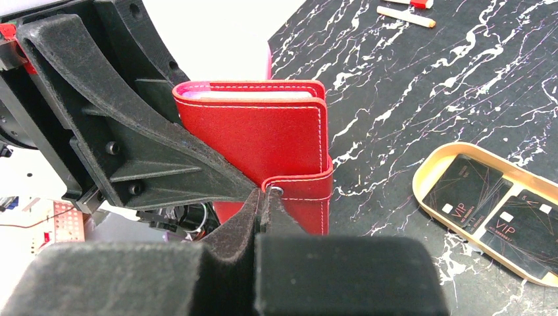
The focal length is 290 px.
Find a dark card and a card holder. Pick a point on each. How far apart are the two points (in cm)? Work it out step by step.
Dark card: at (468, 182), depth: about 36.9 cm
Card holder: at (487, 232), depth: about 34.9 cm
Offset in the image plane: about 6.1 cm
Depth offset = 36.9 - 34.9 = 2.0 cm
Distance = sqrt(offset in the image plane^2 + depth offset^2) = sqrt(6.1^2 + 2.0^2) = 6.4 cm
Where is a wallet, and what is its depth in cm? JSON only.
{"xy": [258, 120], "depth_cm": 12.9}
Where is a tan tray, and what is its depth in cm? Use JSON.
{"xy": [526, 180], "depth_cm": 34.1}
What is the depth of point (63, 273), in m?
0.031
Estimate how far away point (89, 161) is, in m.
0.141
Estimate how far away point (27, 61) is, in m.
0.115
